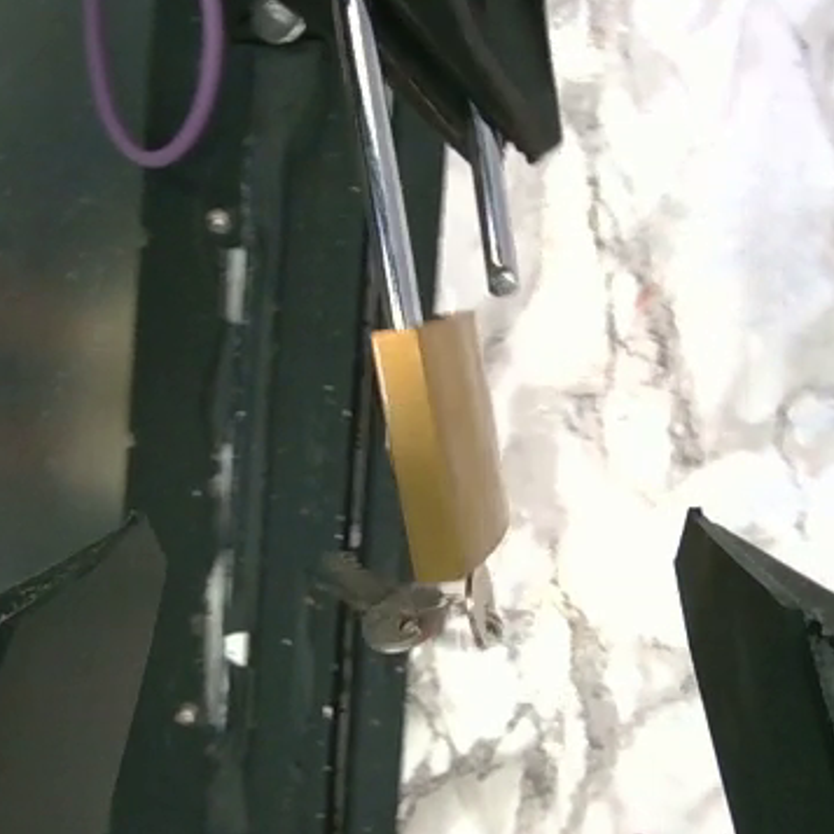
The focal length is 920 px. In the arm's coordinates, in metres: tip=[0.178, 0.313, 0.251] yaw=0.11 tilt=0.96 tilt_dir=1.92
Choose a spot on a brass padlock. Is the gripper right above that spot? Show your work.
Brass padlock: at (428, 363)
Where the gripper would land: (435, 544)
Gap right in the picture ≈ 0.001 m
Gap up in the picture ≈ 0.030 m
Picture right, in the arm's axes = (cos(yaw), sin(yaw)) = (cos(0.11), sin(0.11)) = (0.994, 0.110)
Picture up, in the arm's axes = (-sin(yaw), cos(yaw)) = (-0.110, 0.994)
Move = gap right * picture right + gap up * picture up = 0.001 * (0.994, 0.110) + 0.030 * (-0.110, 0.994) = (-0.002, 0.030) m
Goal = tip + move = (0.178, 0.313) + (-0.002, 0.030) = (0.176, 0.343) m
Length of the move = sqrt((-0.002)^2 + 0.030^2) = 0.030 m
Lined up (within 0.02 m)? 0.030 >= 0.02, so no
